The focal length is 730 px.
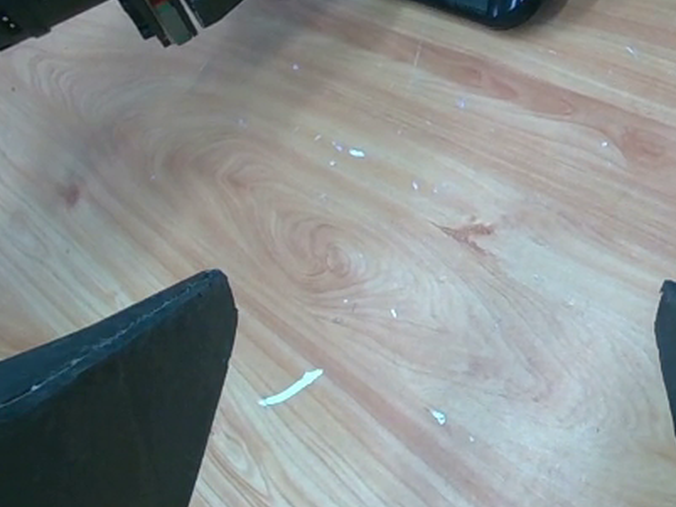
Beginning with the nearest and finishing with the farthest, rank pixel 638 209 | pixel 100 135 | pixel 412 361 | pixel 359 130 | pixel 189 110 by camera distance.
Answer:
pixel 638 209 → pixel 412 361 → pixel 359 130 → pixel 189 110 → pixel 100 135

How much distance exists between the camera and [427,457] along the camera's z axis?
0.269 metres

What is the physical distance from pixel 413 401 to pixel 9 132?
1.186ft

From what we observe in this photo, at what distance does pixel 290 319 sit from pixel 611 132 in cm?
15.7

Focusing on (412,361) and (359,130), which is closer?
(412,361)

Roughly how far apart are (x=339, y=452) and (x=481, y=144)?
0.135 m

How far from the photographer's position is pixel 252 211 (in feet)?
1.179

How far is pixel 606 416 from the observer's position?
0.234 meters

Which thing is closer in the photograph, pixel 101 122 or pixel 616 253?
pixel 616 253

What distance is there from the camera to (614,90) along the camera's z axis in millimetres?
264

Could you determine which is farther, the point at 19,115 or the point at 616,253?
the point at 19,115

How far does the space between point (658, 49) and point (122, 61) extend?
0.326 metres

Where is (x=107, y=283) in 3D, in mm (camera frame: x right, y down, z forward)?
(-117, 15, 405)

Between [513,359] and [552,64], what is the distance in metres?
0.121

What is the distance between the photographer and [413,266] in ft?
0.972

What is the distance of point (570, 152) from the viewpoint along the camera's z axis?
267 millimetres

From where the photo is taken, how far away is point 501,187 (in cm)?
28.2

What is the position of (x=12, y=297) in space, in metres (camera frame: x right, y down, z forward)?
(-0.180, 0.023, 0.450)

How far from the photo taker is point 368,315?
30.2cm

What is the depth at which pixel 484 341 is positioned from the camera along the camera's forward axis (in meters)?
0.268

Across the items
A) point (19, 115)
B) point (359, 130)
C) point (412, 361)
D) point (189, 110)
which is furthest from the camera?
point (19, 115)

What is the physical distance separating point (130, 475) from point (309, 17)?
12.01 inches

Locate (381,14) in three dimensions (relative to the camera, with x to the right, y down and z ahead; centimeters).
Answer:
(2.2, -11.7, 34.8)
